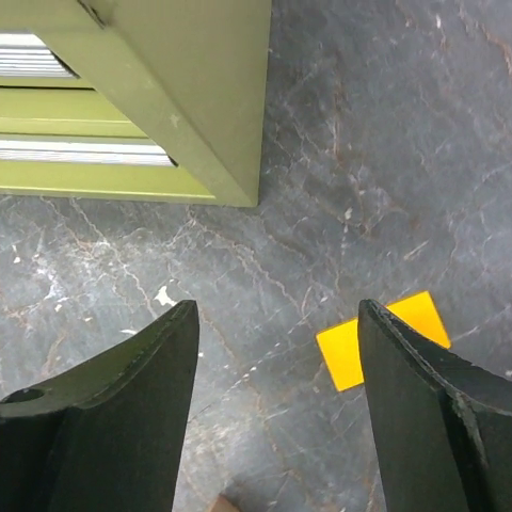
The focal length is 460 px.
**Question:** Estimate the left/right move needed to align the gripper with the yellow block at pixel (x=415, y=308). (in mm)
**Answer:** 59 mm to the right

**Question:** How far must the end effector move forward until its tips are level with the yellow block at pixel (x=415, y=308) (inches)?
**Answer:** 1.1 in

